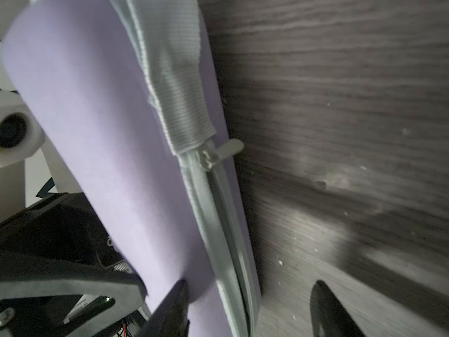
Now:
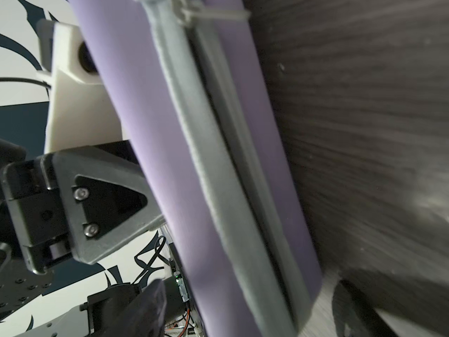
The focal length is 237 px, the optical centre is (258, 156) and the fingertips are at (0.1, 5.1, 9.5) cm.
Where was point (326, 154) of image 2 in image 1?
[265, 171]
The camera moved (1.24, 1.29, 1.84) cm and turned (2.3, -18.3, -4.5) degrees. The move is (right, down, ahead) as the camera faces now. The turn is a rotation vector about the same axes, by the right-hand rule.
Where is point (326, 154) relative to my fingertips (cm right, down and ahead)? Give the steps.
Same point in image 1: (265, 171)
Lens distortion: small
Corrected for the turn = (265, 171) rotated by (-2.3, 18.3, 4.5) degrees = (343, 186)
Shift in y = 186 - 154 = 32 px
Pixels from centre = 186 - 156 = 30 px
Depth = (focal length * move down - pixels from centre * move ahead) / shift = (237 * 1.29 - 30 * 1.84) / 32 = (305.73 - 55.2) / 32 = 250.53 / 32 = 7.8 cm
Right of the camera = (x - centre x) * depth / focal length = (326 - 258) * 7.8 / 237 = 2.2 cm
Down from the camera = (y - centre y) * depth / focal length = (154 - 156) * 7.8 / 237 = -0.1 cm
Offset = (right, down, depth) - fingertips = (2.2, -0.1, 7.8) - (0.1, 5.1, 9.5) = (2.1, -5.2, -1.7) cm
Would closing now pinch that exact spot? no
